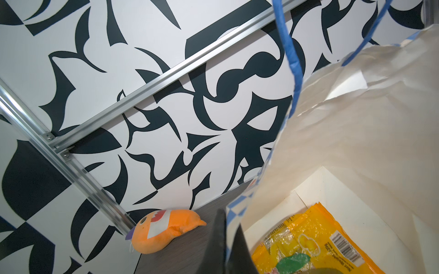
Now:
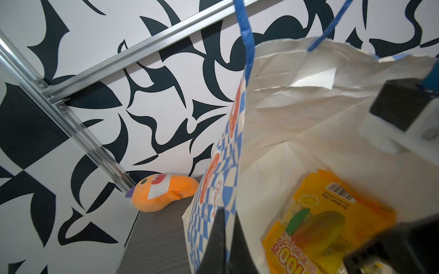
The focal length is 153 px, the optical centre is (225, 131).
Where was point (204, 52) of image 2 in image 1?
[193, 90]
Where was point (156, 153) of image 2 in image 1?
[156, 189]
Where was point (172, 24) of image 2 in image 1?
[163, 71]
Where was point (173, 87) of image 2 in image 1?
[167, 124]
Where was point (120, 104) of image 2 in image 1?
[119, 145]
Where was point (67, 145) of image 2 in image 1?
[69, 191]
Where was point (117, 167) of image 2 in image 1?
[117, 209]
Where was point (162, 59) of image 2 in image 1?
[157, 101]
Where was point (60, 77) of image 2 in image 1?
[65, 128]
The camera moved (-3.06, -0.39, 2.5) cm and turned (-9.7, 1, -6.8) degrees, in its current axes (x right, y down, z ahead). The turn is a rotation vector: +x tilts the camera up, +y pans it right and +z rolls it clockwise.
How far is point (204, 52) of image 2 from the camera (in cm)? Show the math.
Match in image 1: (193, 90)
Lens distortion: small, but non-square pixels can throw off triangulation
Depth by eye ≈ 41.9 cm
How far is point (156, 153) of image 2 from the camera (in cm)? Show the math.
Match in image 1: (156, 189)
Lens distortion: small
Corrected for the turn = (156, 189) rotated by (9.7, -1, 6.8) degrees = (151, 153)
Disparity in x = 151 − 156 = -5 px, too small to triangulate
Depth by eye ≈ 53.9 cm
